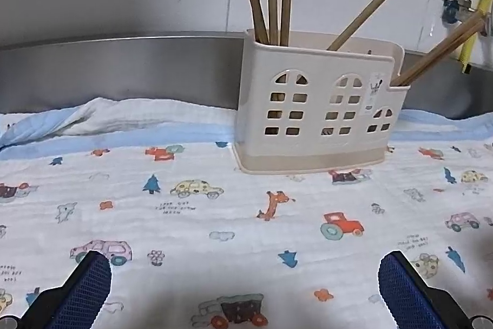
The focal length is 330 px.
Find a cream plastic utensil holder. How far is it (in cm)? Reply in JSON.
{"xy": [315, 108], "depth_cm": 32.5}
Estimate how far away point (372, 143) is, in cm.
38.0
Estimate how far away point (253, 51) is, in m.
0.289
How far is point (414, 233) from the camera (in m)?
0.302
